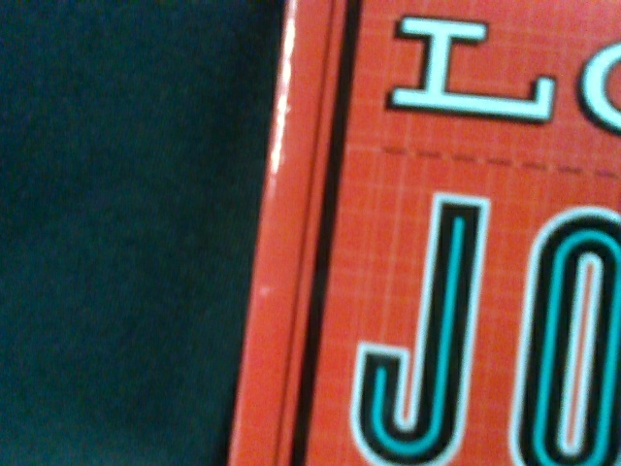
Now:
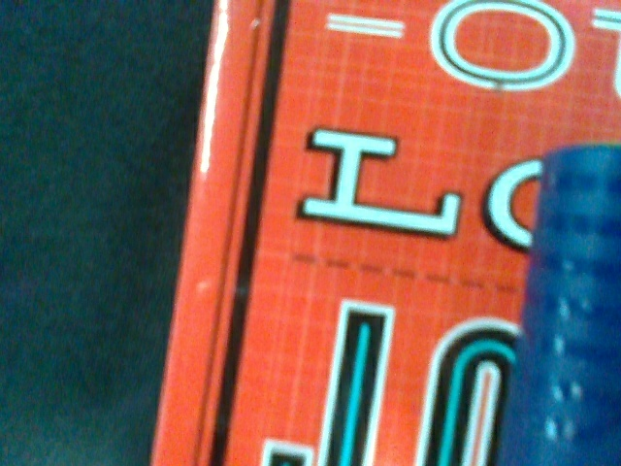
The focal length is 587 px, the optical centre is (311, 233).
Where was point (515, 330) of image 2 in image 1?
[617, 218]
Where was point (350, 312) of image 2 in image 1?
[443, 204]
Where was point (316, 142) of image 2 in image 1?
[404, 30]
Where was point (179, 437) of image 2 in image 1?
[266, 344]
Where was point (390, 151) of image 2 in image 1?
[481, 36]
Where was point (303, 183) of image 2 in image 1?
[392, 72]
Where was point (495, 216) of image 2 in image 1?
[590, 99]
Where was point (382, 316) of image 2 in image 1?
[477, 208]
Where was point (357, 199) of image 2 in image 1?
[448, 87]
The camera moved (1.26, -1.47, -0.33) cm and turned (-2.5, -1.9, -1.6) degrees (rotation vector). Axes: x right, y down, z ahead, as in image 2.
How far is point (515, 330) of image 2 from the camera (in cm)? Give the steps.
Match in image 1: (617, 218)
Lens distortion: small
Without the rotation = (617, 218) rotated by (2.5, 1.9, 1.6) degrees = (643, 201)
Shift in y = 201 - 330 = -129 px
Pixels from centre = 201 - 233 = -32 px
Depth = (focal length * move down - pixels from centre * move ahead) / shift = (587 * (-1.47) - (-32) * (-0.33)) / (-129) = (-862.89 - 10.56) / (-129) = -873.45 / (-129) = 6.8 cm
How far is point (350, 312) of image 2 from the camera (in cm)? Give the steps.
Match in image 1: (443, 204)
Lens distortion: small
Without the rotation = (443, 204) rotated by (2.5, 1.9, 1.6) degrees = (465, 182)
Shift in y = 182 - 312 = -130 px
Pixels from centre = 182 - 233 = -51 px
Depth = (focal length * move down - pixels from centre * move ahead) / shift = (587 * (-1.47) - (-51) * (-0.33)) / (-130) = (-862.89 - 16.83) / (-130) = -879.72 / (-130) = 6.8 cm
